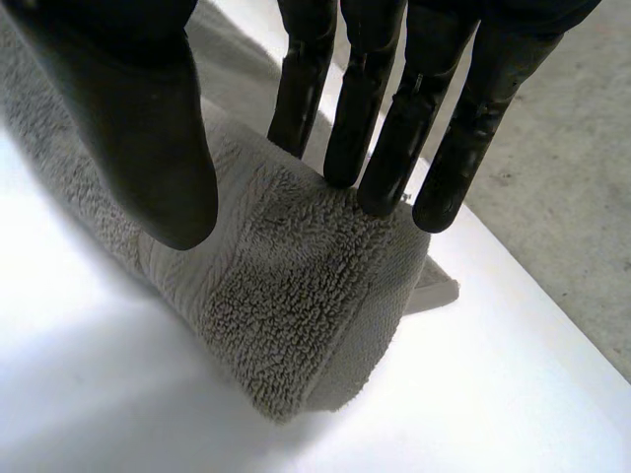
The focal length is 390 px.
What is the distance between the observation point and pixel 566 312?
565 mm

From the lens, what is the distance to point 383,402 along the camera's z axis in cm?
22.9

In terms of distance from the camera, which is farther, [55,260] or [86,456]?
[55,260]

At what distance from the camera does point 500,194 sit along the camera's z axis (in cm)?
61.1

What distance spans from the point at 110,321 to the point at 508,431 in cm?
29.0

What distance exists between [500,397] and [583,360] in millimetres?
258

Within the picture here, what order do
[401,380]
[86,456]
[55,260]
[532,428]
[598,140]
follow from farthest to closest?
1. [598,140]
2. [532,428]
3. [401,380]
4. [55,260]
5. [86,456]

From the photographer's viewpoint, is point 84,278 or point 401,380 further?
point 401,380

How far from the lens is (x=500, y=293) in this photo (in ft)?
1.553

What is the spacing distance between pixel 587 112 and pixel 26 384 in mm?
661

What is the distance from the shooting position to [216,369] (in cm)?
18.1

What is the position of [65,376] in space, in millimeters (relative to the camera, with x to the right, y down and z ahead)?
(-92, 54, 144)

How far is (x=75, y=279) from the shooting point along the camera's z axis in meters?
0.169

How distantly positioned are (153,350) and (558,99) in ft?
2.032

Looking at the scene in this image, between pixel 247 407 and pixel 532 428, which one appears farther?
pixel 532 428

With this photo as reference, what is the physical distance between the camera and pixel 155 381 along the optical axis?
0.161 m

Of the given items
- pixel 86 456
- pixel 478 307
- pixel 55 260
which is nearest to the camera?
pixel 86 456

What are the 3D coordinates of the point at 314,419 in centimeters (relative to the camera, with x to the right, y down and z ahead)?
(0.1, 9.3, 19.4)

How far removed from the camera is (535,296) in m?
0.543

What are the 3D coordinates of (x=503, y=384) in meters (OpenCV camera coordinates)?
(0.164, 0.130, 0.330)

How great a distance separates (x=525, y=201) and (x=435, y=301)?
1.107 feet

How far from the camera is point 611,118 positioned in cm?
51.5

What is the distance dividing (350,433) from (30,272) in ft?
0.553
